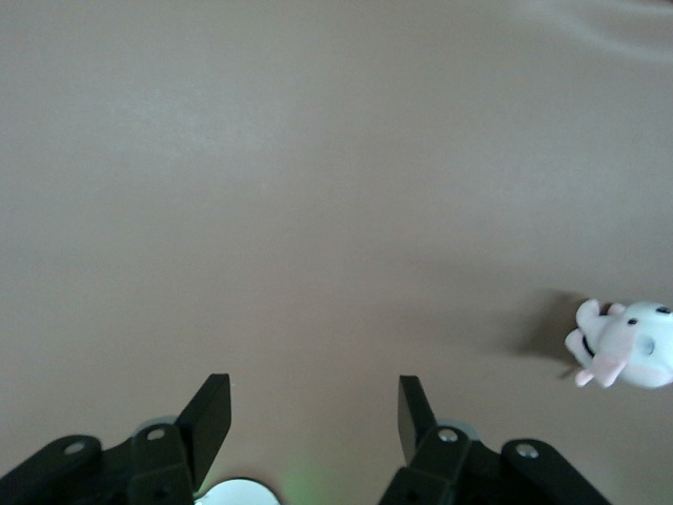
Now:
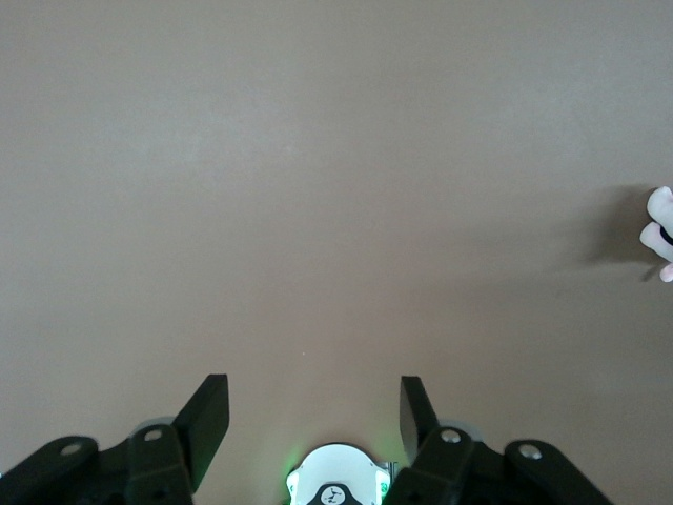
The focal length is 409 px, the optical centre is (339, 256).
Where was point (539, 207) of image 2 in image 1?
[484, 294]
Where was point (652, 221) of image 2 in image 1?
[577, 328]
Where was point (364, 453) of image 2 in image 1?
[271, 493]
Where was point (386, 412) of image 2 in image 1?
[301, 457]
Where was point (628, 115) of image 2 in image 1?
[575, 230]
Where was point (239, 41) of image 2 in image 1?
[238, 72]
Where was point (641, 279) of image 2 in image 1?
[557, 377]
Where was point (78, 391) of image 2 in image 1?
out of view
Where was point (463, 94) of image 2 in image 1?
[437, 175]
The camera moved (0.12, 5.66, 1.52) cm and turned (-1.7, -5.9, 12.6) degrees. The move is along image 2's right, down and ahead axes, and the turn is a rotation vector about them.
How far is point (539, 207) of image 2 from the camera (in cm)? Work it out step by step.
In image 1: (484, 294)
Lens distortion: small
With the camera's turn undone = (484, 294) rotated by (1.7, 5.9, -12.6) degrees = (537, 245)
Parallax in y = 245 - 207 = 38 px
Pixels from centre = 245 - 256 = -11 px
Depth = (focal length × move down - pixels from centre × move ahead) / parallax = (409 × 5.66 - (-11) × 1.52) / 38 = (2314.94 - (-16.72)) / 38 = 2331.66 / 38 = 61.4 cm
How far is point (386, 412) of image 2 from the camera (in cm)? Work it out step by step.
In image 1: (301, 457)
Lens distortion: small
With the camera's turn undone = (301, 457) rotated by (1.7, 5.9, -12.6) degrees = (386, 441)
Parallax in y = 441 - 412 = 29 px
Pixels from centre = 441 - 256 = 185 px
Depth = (focal length × move down - pixels from centre × move ahead) / parallax = (409 × 5.66 - 185 × 1.52) / 29 = (2314.94 - 281.2) / 29 = 2033.74 / 29 = 70.1 cm
